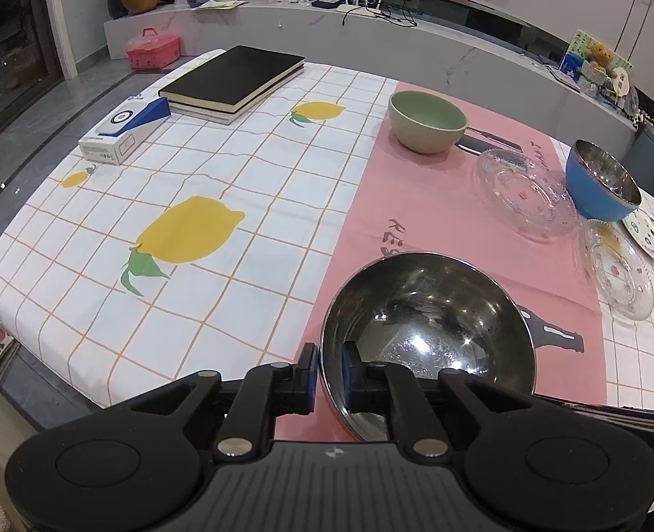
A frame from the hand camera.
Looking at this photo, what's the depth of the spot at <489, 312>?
About 18.9 centimetres
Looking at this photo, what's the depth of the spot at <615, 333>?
About 25.1 centimetres
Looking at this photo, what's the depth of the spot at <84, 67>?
About 150.5 centimetres
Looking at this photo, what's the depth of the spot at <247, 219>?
About 29.3 centimetres
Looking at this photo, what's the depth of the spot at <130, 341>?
About 21.5 centimetres
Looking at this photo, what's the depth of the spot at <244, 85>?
About 40.2 centimetres
